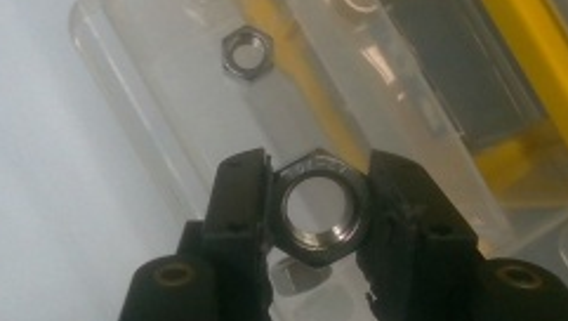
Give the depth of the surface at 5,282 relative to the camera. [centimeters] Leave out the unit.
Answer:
30.6
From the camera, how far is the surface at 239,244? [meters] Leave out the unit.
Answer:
0.076
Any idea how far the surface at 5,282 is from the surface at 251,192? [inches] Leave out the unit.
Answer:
11.1
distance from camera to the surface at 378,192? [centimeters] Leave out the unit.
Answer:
9.2
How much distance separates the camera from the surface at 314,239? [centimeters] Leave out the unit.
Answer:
9.1
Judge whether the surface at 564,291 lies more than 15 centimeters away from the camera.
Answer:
nope
